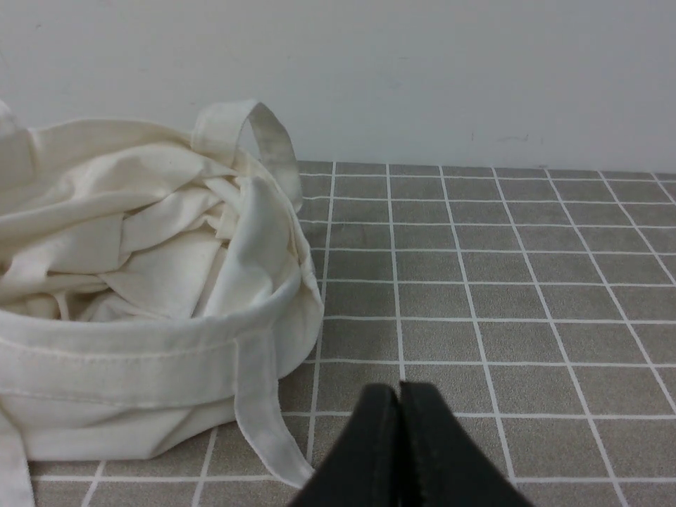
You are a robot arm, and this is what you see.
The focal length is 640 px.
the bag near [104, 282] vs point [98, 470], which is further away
the bag near [104, 282]

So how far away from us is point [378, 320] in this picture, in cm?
approximately 40.4 centimetres

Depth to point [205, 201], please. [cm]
approximately 37.6 centimetres

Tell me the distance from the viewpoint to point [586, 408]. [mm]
approximately 349 millimetres

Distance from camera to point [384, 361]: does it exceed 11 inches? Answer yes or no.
yes

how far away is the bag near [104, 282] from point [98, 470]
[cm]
approximately 10.8 centimetres

